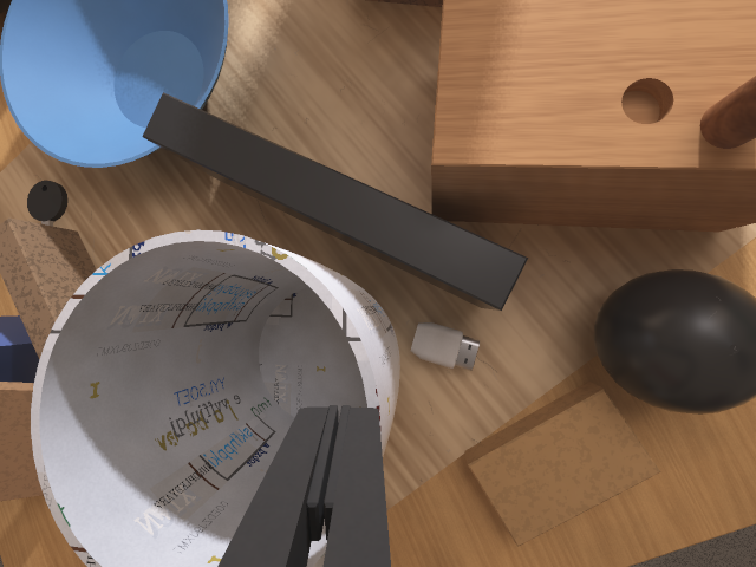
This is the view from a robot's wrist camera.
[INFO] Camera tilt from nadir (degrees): 9
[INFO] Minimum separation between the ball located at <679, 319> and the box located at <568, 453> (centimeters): 0.6
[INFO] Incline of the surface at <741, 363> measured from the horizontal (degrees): 10
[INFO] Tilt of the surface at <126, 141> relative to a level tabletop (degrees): 41
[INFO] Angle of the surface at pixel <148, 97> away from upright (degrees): 90
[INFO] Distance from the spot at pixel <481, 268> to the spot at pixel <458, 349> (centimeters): 6.0
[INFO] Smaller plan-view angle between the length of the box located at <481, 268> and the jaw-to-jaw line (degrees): 27
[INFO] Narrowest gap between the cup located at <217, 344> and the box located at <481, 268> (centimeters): 1.4
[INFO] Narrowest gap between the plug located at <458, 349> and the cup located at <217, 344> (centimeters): 0.6
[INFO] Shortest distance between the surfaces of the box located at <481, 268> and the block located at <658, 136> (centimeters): 1.0
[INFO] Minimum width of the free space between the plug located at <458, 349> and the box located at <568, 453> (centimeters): 3.4
